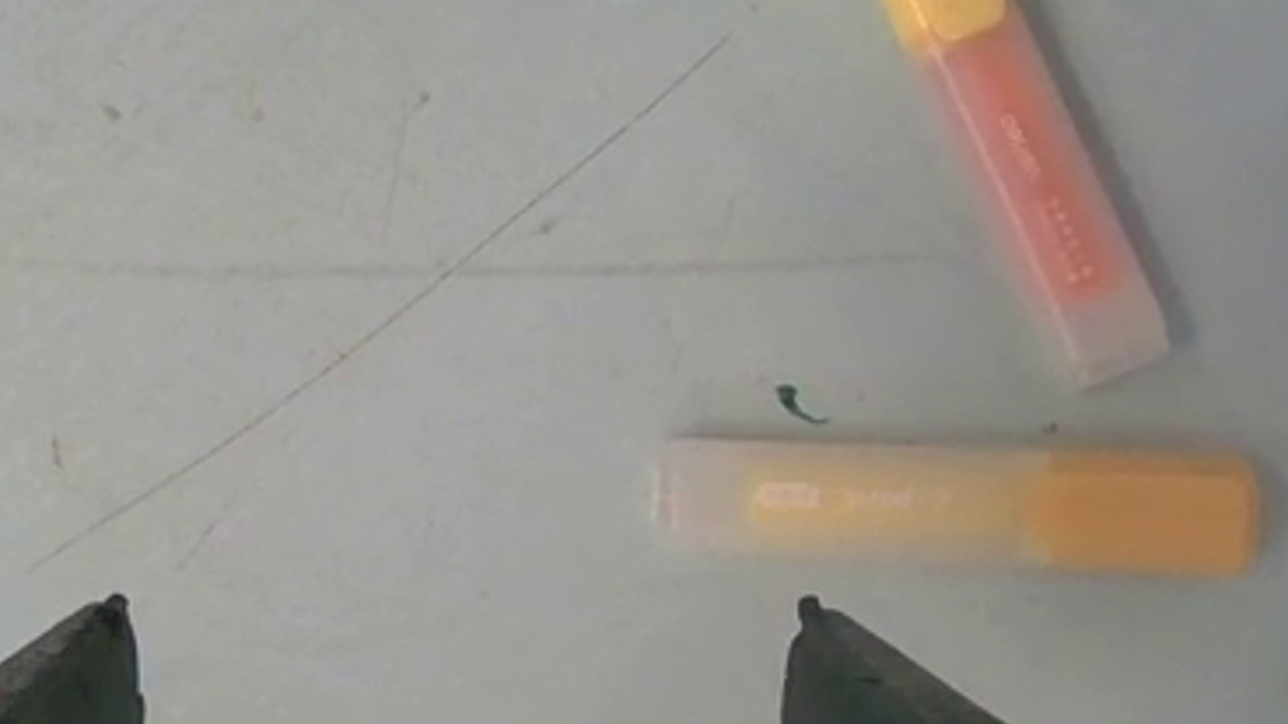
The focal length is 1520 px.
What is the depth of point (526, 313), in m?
0.322
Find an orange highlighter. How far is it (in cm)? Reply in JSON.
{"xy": [960, 505], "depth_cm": 29.5}
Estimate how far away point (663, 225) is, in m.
0.319
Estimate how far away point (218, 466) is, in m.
0.329
